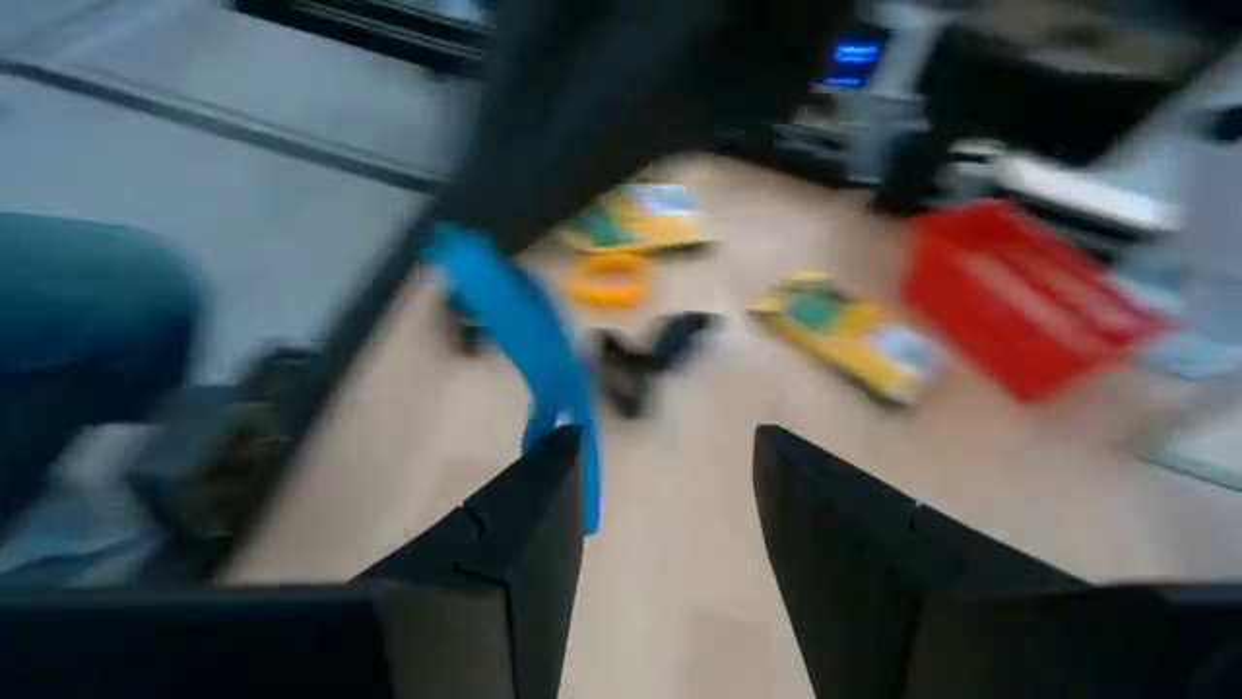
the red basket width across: 6 inches
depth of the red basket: 16 inches
